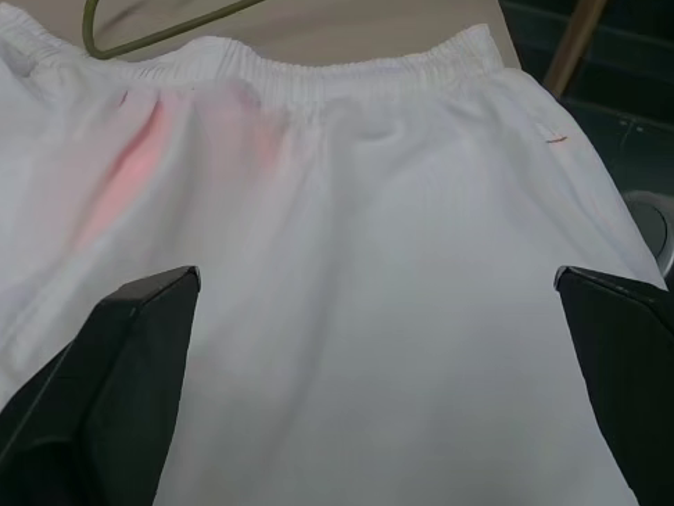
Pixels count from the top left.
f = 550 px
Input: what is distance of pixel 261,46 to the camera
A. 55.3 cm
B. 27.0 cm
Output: B. 27.0 cm
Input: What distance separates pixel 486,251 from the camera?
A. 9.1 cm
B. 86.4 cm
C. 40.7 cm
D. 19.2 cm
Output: D. 19.2 cm
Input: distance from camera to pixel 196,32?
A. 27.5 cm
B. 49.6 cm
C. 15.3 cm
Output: A. 27.5 cm
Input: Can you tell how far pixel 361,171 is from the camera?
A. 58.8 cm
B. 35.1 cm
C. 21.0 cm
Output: C. 21.0 cm
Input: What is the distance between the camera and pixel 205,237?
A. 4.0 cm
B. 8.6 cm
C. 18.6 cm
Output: C. 18.6 cm
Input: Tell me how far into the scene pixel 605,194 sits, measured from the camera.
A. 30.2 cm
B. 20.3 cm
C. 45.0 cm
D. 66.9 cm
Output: B. 20.3 cm
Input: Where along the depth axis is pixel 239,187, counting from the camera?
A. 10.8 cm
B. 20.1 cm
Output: B. 20.1 cm
